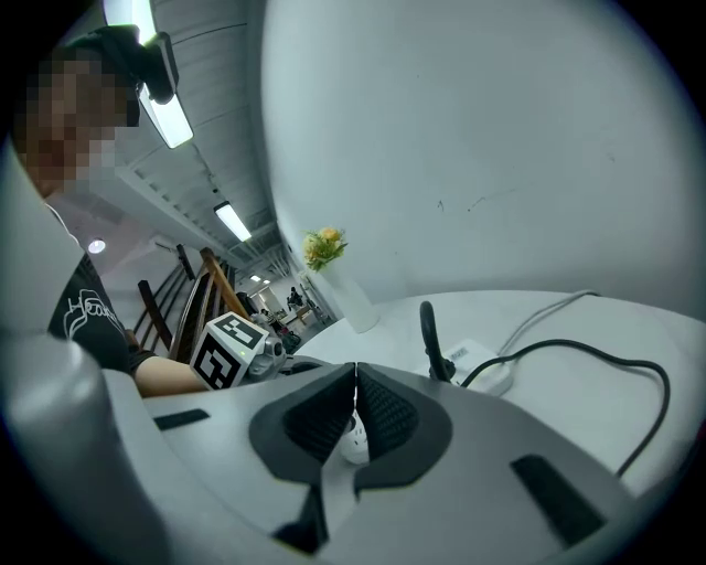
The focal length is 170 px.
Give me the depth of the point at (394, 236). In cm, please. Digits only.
52.1
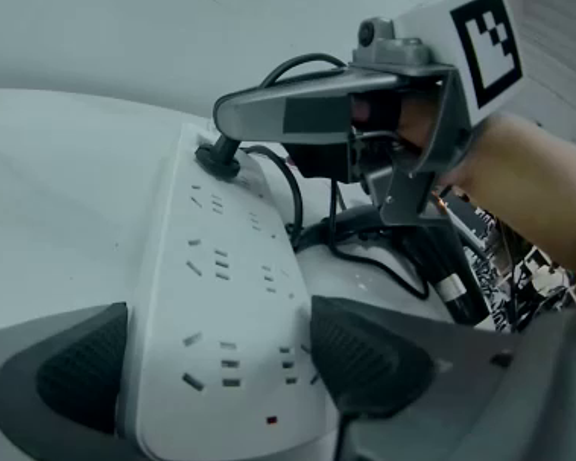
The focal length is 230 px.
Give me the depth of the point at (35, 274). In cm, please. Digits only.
7.3
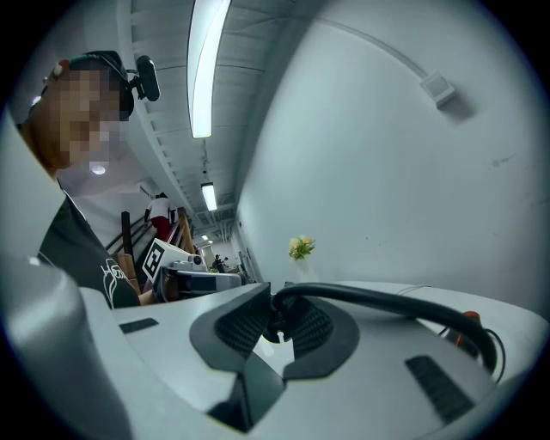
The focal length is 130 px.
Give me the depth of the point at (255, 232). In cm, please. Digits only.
223.0
